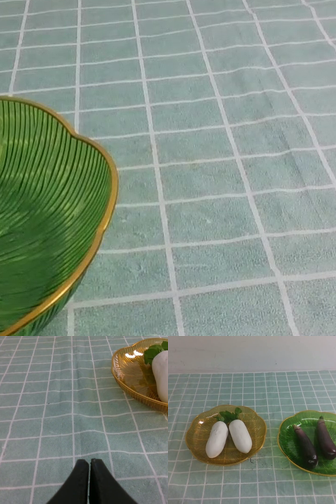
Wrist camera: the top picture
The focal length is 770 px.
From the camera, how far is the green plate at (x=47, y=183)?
I'd say 418 millimeters.

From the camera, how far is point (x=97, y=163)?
I'd say 391 millimeters.

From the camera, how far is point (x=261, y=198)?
I'd say 418 millimeters.

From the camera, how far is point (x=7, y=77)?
I'd say 581 millimeters.

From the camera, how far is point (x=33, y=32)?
I'd say 658 millimeters.

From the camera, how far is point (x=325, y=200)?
I'd say 414 millimeters.

